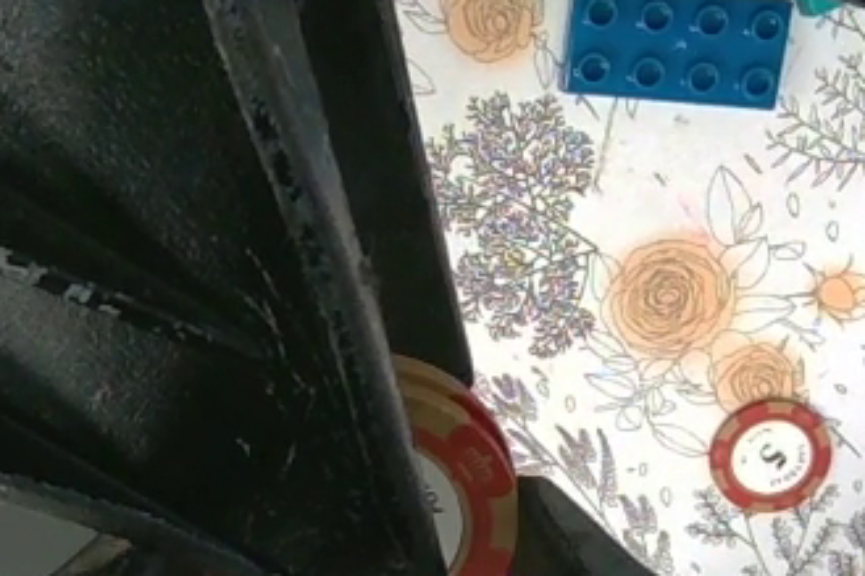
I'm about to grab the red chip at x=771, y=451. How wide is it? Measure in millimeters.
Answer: 40 mm.
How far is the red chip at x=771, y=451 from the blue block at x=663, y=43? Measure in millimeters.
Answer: 140 mm.
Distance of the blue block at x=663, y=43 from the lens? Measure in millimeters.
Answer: 331 mm.
